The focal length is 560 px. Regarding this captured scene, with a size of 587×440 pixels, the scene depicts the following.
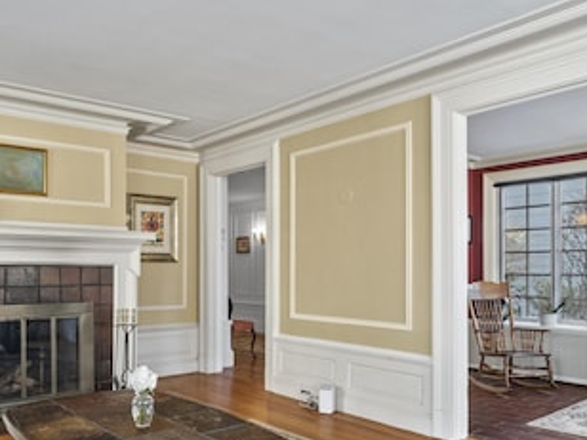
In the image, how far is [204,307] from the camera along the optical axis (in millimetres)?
6213

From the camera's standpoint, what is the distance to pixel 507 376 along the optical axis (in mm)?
5715

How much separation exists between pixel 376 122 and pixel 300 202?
1025mm

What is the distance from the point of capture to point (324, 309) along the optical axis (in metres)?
4.87

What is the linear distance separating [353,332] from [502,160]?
11.9ft

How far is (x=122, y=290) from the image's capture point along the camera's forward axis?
4.90 m

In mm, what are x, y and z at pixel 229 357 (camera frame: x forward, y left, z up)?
(6534, 783, -1652)

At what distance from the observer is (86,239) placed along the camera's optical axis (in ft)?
15.0

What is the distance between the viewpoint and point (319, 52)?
3.83m

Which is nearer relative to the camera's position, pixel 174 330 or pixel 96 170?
pixel 96 170

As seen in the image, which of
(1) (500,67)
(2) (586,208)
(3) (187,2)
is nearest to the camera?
(3) (187,2)

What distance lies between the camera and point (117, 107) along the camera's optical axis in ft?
15.6

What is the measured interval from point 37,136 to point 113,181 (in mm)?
764

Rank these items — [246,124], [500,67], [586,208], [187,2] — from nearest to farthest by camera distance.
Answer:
1. [187,2]
2. [500,67]
3. [246,124]
4. [586,208]

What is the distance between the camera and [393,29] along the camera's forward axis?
3.52 metres

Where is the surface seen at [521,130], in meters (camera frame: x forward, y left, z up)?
(5.92, -2.21, 0.86)

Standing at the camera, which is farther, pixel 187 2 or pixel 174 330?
pixel 174 330

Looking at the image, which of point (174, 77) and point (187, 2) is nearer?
point (187, 2)

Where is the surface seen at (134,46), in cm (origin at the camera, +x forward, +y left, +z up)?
(357, 103, 110)

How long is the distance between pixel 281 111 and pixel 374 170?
1044 mm

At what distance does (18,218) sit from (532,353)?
503 cm

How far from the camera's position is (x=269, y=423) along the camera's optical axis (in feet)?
13.7

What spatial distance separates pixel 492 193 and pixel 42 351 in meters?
5.62
